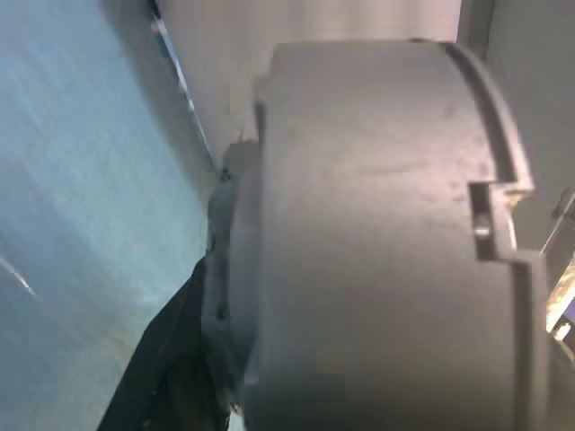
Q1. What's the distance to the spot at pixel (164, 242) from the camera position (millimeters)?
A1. Approx. 292 millimeters.

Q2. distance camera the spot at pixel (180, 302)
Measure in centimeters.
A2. Approx. 7.6 centimeters.

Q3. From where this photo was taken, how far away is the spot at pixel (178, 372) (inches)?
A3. Approx. 2.4 inches.

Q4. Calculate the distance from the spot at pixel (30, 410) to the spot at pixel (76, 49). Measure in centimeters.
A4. Approx. 21.7 centimeters.

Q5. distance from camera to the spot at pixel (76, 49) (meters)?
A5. Approx. 0.232 meters.

